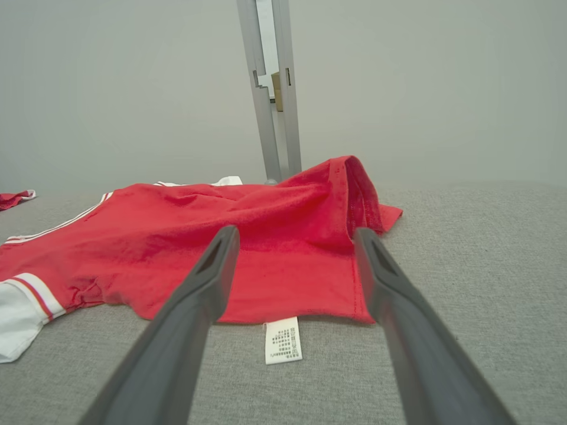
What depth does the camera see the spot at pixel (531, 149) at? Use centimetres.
That's 63.8 cm.

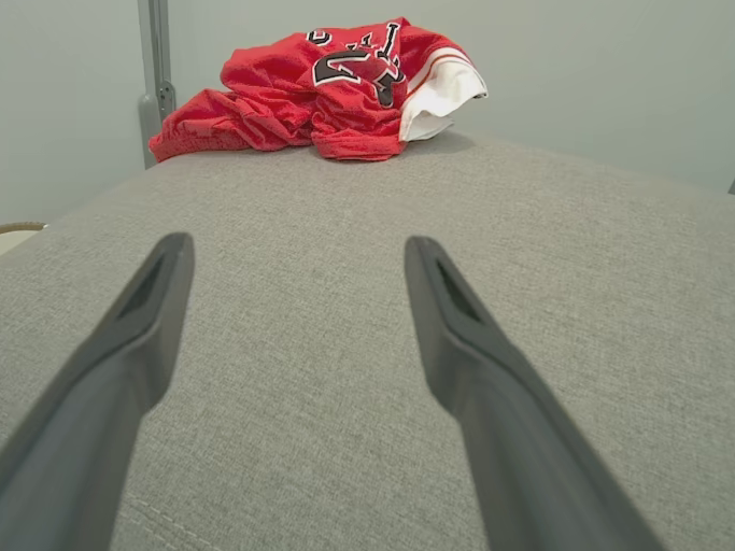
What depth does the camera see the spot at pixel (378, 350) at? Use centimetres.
That's 28.5 cm.

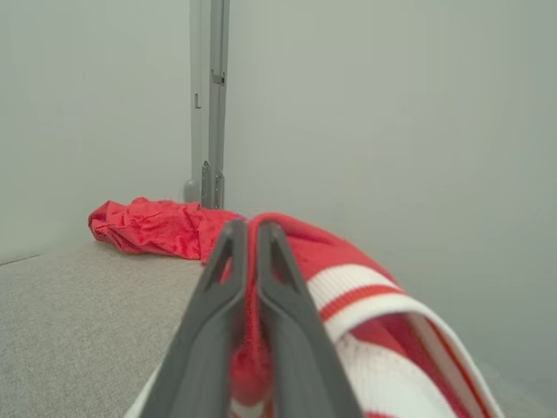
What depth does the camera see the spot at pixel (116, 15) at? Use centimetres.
That's 76.6 cm.

